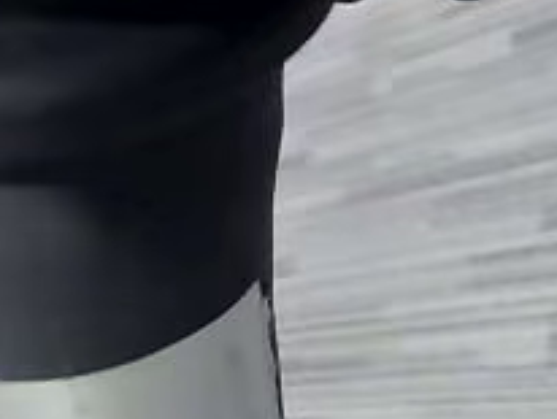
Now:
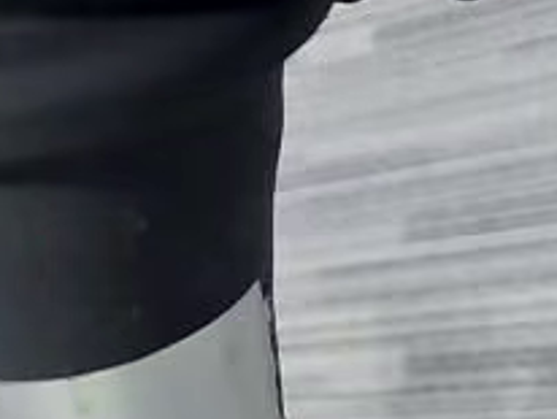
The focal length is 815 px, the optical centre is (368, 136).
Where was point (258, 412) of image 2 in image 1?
on the gripper
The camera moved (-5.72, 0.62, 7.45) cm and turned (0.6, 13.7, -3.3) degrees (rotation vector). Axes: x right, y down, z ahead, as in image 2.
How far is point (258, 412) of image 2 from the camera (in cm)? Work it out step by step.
In image 1: it moves with the camera, so can't triangulate
Estimated depth ≈ 7.2 cm
